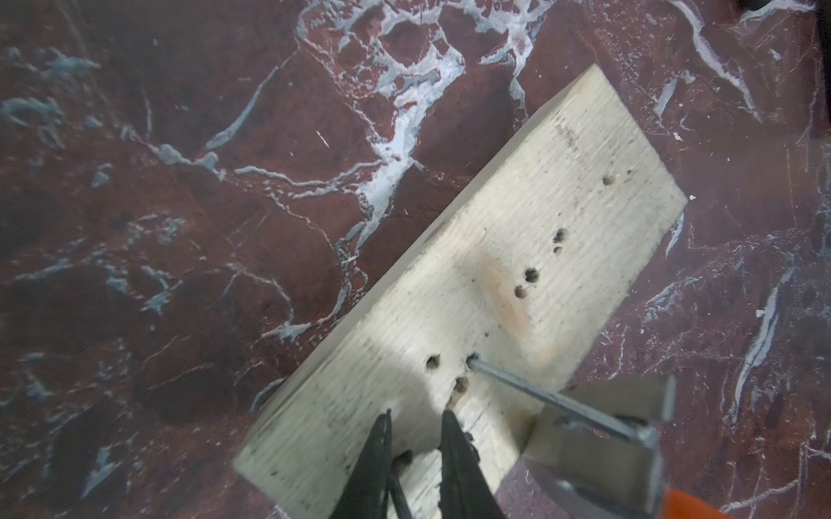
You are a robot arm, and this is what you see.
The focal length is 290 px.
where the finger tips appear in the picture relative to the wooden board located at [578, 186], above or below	below
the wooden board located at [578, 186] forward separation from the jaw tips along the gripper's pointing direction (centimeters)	6
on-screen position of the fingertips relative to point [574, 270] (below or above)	below
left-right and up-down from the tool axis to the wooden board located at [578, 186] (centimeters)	right 7, up 6
